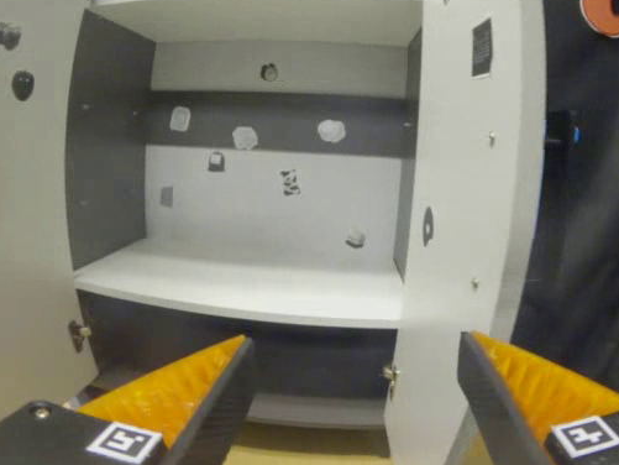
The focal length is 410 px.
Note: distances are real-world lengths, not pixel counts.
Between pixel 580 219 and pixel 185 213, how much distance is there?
0.900 m

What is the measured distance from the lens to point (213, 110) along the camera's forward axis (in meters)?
0.703

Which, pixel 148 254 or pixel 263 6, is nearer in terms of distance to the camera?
pixel 263 6

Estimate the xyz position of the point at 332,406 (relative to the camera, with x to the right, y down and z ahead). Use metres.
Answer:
(0.030, 0.327, 0.595)

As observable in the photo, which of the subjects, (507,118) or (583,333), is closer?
(507,118)

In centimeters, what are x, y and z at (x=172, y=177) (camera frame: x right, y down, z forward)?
(-27.6, -11.7, 75.1)

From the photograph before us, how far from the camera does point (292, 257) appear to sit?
746mm

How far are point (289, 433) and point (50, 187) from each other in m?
0.604

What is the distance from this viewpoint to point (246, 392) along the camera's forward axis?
0.460 feet

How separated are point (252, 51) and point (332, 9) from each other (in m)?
0.255

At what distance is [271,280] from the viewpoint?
62.8 centimetres

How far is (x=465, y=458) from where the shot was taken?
0.811ft

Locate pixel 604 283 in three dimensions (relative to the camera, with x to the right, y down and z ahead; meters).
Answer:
(0.777, 0.190, 0.839)

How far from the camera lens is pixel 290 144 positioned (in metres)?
0.712

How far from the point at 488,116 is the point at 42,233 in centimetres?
52.3

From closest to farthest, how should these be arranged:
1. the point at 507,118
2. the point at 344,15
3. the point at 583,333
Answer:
1. the point at 507,118
2. the point at 344,15
3. the point at 583,333

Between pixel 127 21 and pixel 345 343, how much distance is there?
0.697 m

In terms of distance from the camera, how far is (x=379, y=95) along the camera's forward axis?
669 mm

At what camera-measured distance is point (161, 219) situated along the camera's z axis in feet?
2.560

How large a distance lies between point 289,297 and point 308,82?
1.407 ft

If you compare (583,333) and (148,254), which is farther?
(583,333)

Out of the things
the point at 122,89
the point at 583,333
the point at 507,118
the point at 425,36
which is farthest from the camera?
the point at 583,333

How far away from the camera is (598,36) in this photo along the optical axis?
2.115 feet
